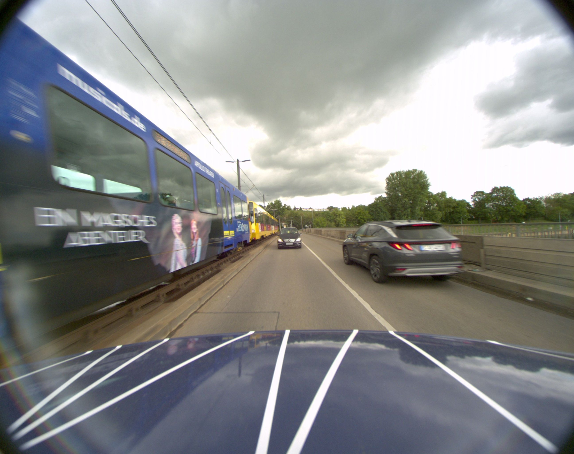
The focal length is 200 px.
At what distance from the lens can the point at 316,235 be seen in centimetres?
3384

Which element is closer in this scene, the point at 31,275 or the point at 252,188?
the point at 31,275

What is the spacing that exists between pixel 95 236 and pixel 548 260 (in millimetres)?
7659

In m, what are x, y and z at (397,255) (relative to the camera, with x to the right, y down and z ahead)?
(2.26, 0.54, 4.16)

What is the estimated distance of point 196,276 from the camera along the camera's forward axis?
248 inches

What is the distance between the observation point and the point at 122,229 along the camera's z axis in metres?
2.94

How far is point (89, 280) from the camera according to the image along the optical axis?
2428mm

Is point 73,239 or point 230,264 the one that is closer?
point 73,239

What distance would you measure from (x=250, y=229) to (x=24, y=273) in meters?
10.8

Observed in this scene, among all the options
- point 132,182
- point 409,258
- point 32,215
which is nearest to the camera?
point 32,215

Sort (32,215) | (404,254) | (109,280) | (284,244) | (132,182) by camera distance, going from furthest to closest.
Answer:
(284,244)
(132,182)
(404,254)
(109,280)
(32,215)

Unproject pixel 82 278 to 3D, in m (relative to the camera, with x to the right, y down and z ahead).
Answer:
(-2.39, 0.58, 2.34)

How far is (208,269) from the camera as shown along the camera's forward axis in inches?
282

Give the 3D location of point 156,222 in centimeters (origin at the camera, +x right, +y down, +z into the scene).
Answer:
(-243, -12, 371)

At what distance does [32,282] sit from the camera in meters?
1.87

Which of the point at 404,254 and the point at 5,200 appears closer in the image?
the point at 5,200

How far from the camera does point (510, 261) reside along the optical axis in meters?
4.61

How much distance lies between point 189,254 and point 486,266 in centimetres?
601

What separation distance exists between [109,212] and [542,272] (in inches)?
305

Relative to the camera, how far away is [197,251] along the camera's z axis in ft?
17.1

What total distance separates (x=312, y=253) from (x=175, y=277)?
900 centimetres

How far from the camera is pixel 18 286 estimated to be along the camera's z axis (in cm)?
176

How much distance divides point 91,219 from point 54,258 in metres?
0.59
